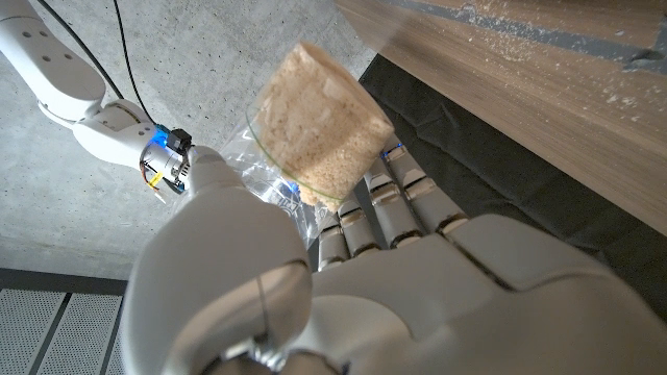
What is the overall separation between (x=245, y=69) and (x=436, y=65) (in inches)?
24.90

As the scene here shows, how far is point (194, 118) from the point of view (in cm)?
85.2

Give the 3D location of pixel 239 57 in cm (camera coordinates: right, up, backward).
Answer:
(-30.0, 41.9, -77.9)

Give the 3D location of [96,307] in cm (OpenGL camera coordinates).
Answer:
(-108.1, -48.9, -108.1)

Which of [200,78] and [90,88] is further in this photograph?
[200,78]

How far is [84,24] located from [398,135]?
0.902 meters

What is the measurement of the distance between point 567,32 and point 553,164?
10.65 inches

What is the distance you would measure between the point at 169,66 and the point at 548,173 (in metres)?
1.002

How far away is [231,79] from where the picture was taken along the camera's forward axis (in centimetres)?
81.2

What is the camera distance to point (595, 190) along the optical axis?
1.103ft

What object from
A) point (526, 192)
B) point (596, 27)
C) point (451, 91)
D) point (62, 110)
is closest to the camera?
point (596, 27)

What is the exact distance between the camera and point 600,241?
1.070 ft

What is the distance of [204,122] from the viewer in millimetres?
872

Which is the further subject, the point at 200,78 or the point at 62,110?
the point at 200,78

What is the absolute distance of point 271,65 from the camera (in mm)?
823

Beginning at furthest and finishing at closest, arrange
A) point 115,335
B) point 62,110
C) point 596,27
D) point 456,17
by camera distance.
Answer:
point 115,335
point 62,110
point 456,17
point 596,27

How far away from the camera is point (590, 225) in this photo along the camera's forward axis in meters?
0.339

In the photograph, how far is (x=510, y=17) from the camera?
0.221 meters

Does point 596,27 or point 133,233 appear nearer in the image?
point 596,27

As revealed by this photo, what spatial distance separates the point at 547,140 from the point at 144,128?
0.619 metres

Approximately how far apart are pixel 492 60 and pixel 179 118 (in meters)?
0.926

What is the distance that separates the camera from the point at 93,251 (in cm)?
106.0

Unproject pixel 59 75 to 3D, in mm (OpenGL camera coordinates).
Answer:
(-342, 138, -296)
